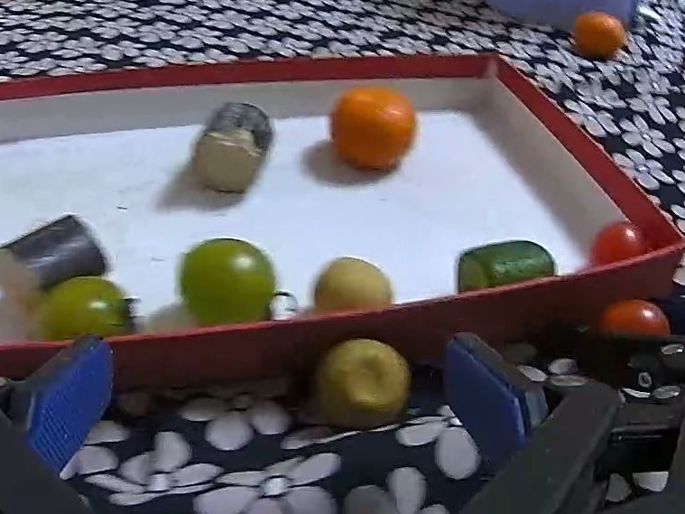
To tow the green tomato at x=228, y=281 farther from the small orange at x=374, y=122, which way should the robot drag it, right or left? Left.
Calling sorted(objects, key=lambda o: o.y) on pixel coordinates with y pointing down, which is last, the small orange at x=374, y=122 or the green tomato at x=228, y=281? The green tomato.
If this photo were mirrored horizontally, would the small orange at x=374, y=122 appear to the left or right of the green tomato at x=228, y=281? Left.
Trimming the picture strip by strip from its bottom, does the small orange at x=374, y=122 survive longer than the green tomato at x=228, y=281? Yes.
